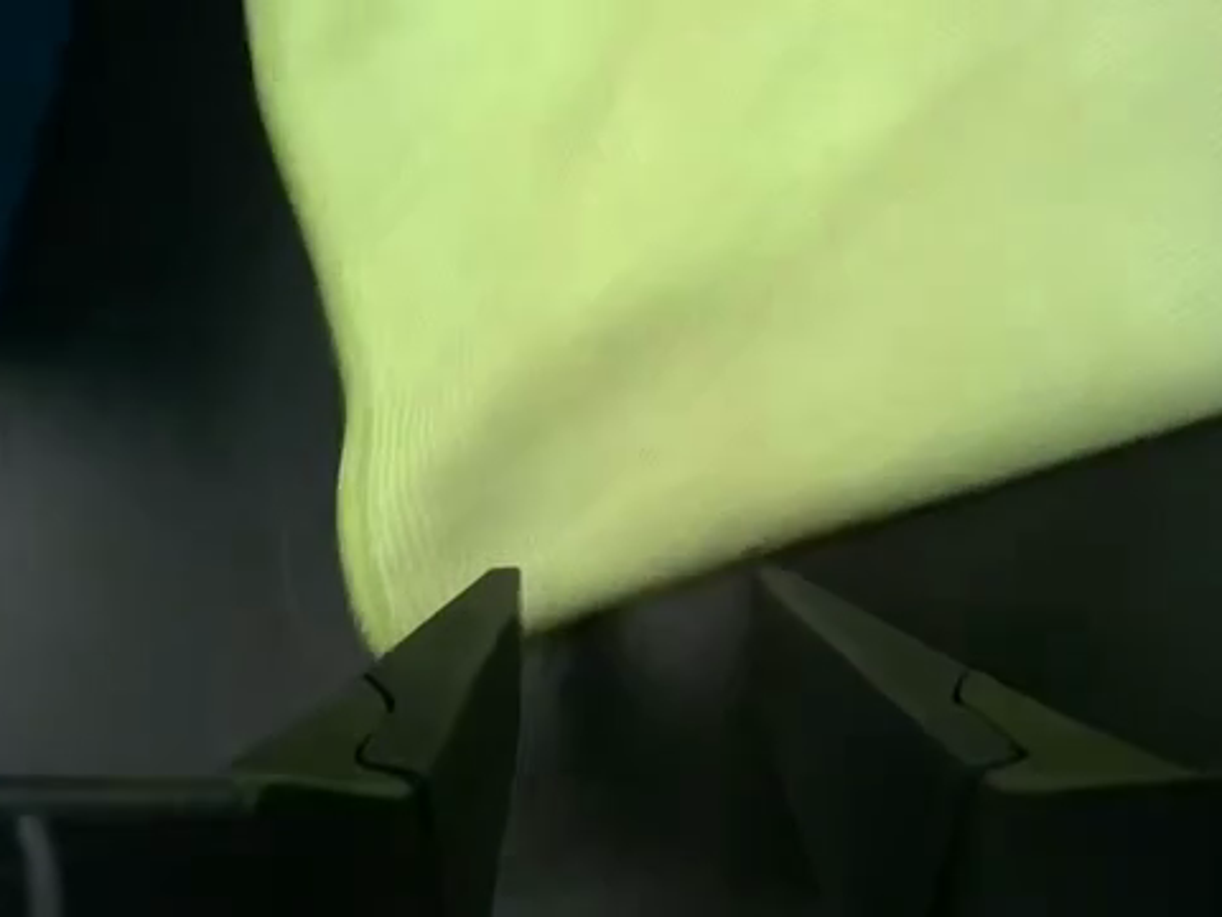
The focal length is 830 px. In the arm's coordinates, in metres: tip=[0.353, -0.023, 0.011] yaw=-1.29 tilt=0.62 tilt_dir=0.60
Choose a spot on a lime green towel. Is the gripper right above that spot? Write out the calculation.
Lime green towel: at (780, 263)
Where the gripper would land: (656, 619)
Offset right in the picture ≈ 0.022 m
Offset up in the picture ≈ 0.053 m
Picture right, in the arm's axes = (cos(yaw), sin(yaw)) = (cos(-1.29), sin(-1.29)) = (0.277, -0.961)
Picture up, in the arm's axes = (-sin(yaw), cos(yaw)) = (0.961, 0.277)
Move = offset right × picture right + offset up × picture up = 0.022 × (0.277, -0.961) + 0.053 × (0.961, 0.277) = (0.057, -0.006) m
Target = tip + move = (0.353, -0.023) + (0.057, -0.006) = (0.410, -0.029) m
Length of the move = √(0.057² + (-0.006)²) = 0.057 m
Lined up (within 0.02 m)? 0.057 ≥ 0.02, so no
